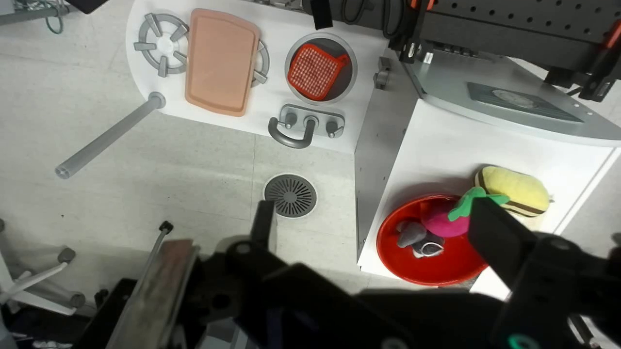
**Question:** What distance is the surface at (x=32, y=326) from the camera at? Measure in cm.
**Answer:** 200.9 cm

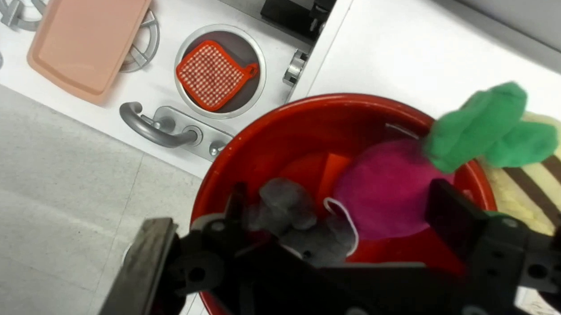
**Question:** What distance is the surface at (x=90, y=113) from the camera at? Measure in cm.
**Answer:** 60.9 cm

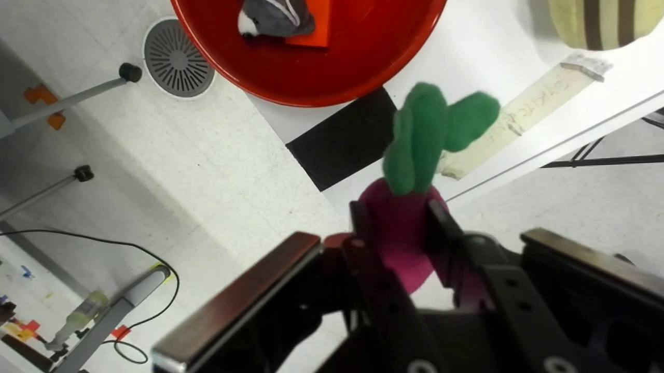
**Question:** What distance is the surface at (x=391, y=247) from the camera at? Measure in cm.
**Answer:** 15.4 cm

